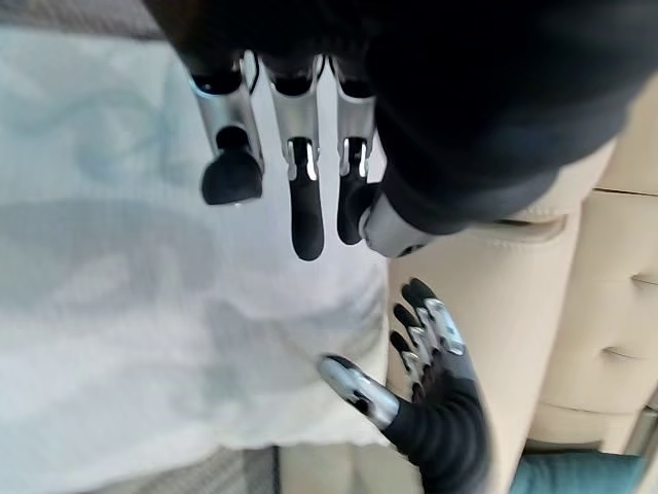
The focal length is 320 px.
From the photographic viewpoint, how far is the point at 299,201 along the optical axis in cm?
16.0

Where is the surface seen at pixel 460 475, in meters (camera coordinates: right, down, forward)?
(0.056, 0.095, 0.146)

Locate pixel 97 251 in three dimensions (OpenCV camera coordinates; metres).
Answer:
(-0.145, -0.008, 0.196)

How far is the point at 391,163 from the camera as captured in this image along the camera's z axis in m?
0.070

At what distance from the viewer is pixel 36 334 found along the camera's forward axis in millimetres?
181

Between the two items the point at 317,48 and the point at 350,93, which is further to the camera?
the point at 350,93

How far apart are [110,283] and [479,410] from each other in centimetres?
22.4

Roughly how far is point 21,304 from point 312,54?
0.212m

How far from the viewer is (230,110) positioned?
0.372 ft

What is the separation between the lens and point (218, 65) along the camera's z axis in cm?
9.5

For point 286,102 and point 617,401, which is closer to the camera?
point 286,102

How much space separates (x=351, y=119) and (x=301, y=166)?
0.032m

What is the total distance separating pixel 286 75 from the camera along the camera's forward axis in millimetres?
127

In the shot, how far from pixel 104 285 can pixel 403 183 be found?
20.4 centimetres

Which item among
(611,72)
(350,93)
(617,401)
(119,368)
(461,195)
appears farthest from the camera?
(617,401)

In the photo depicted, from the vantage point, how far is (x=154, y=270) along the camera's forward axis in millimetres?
211

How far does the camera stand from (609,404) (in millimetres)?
876

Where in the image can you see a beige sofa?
(577, 310)
